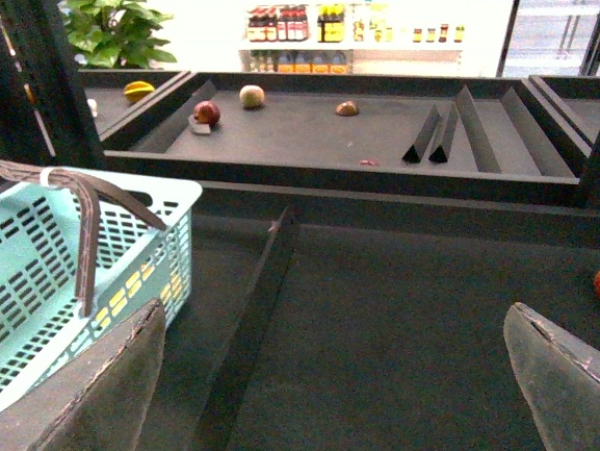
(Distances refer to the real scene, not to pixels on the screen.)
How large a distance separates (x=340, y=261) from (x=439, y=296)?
17.6 centimetres

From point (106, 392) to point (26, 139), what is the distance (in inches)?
37.44

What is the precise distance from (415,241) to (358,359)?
11.85 inches

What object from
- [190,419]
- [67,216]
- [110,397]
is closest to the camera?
[110,397]

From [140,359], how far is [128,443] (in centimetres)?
1.7

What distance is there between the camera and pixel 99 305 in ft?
1.25

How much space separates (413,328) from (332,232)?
0.27 m

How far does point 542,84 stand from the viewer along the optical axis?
1.31 metres

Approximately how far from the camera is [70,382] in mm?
70

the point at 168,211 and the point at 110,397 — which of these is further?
the point at 168,211

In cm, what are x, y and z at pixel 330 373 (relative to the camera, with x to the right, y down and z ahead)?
(4.0, 19.6, 55.1)

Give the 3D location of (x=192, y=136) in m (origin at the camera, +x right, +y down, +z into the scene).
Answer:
(-0.317, -0.262, 1.225)

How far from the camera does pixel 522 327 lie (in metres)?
0.09

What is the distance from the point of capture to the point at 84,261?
35.7 centimetres

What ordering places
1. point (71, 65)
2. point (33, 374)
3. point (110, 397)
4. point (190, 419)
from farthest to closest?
point (71, 65), point (190, 419), point (33, 374), point (110, 397)

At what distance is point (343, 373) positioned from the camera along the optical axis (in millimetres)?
551

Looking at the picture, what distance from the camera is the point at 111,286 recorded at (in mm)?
398

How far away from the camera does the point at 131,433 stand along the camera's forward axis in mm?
84

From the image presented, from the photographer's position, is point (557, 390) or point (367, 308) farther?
point (367, 308)

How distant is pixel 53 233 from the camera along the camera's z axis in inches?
25.09

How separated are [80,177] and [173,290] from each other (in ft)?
0.80

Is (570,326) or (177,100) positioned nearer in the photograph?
(570,326)

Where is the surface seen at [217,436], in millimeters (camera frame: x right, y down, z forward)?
(-92, 237, 464)
